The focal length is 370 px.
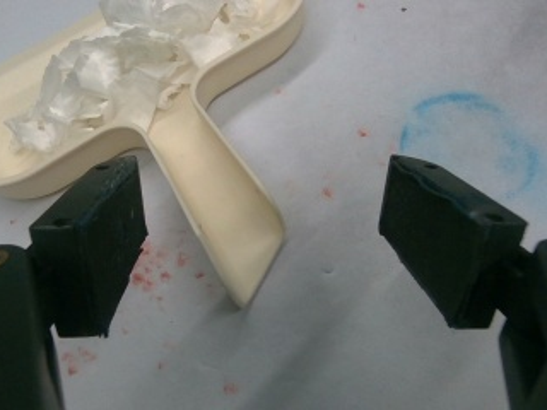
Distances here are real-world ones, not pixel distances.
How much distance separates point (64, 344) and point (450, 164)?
154 millimetres

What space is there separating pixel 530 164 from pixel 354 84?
0.233 ft

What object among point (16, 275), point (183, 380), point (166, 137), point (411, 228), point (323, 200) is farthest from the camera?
point (166, 137)

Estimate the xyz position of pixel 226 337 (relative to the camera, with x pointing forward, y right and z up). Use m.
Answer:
(0.123, -0.016, -0.044)

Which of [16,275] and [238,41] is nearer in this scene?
[16,275]

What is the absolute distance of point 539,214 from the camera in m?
0.130

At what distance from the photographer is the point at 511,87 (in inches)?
5.92

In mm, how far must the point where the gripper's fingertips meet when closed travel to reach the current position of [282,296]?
41

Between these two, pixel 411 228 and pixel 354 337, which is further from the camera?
pixel 354 337

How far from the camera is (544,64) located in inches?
6.03

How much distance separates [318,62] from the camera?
0.549 feet

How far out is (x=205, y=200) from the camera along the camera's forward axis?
14.5 centimetres

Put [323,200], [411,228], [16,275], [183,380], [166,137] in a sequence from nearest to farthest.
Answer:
[16,275] < [411,228] < [183,380] < [323,200] < [166,137]

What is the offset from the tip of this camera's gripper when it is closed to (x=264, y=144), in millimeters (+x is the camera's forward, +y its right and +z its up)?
(45, 0, 20)

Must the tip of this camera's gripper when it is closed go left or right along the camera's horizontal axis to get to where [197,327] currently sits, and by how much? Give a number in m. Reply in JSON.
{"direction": "left", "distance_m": 0.022}

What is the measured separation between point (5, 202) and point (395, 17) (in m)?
0.194

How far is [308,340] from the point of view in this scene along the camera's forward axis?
0.120m

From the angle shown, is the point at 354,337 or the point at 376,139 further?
the point at 376,139

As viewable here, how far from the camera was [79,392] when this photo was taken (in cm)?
12.0

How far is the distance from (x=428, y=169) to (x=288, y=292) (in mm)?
60

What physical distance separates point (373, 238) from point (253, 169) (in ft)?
0.172

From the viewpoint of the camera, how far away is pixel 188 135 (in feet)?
0.522

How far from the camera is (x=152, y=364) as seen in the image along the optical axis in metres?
0.122

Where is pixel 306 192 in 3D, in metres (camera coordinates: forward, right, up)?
(0.142, 0.012, 0.005)

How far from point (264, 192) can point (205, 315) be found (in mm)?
50

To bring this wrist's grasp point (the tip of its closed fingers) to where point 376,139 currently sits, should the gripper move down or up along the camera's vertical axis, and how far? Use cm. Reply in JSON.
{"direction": "up", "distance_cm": 2.1}

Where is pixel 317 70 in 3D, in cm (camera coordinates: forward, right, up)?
(16.5, 1.9, 5.9)
